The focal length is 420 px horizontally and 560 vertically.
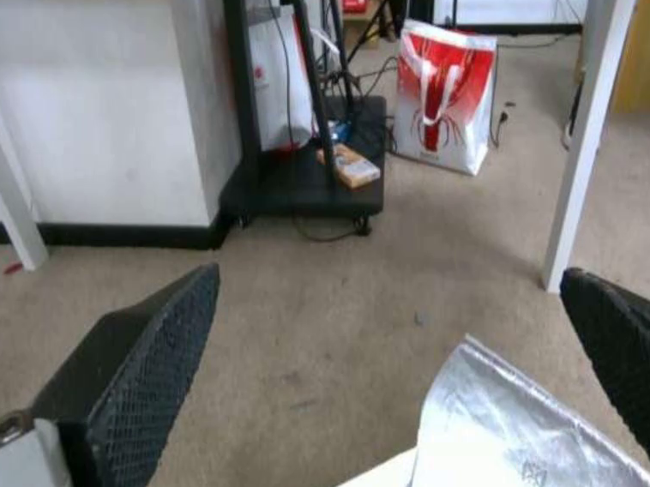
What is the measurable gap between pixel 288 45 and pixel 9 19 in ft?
1.888

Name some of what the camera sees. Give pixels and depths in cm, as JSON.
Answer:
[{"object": "black stand", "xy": [309, 181], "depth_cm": 110.1}]

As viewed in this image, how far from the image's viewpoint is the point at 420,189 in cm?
120.1

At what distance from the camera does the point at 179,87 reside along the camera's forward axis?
35.22 inches

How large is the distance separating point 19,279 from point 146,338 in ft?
3.771

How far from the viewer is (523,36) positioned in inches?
99.64

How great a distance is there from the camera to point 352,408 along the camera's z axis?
2.264ft

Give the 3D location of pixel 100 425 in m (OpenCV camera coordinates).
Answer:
(-0.037, 0.023, 0.070)

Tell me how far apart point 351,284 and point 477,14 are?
7.165 ft

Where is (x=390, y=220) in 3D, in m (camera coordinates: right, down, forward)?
(0.175, -0.044, 1.096)

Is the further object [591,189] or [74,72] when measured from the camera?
[591,189]

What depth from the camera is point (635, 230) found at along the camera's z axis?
0.998 metres

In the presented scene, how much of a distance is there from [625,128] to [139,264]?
164.6cm

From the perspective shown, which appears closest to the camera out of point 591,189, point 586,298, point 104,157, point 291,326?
point 586,298

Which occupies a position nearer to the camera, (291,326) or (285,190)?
(291,326)

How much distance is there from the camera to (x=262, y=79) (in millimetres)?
1066

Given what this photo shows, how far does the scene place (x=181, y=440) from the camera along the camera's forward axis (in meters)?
0.668

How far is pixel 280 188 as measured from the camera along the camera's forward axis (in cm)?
108.8
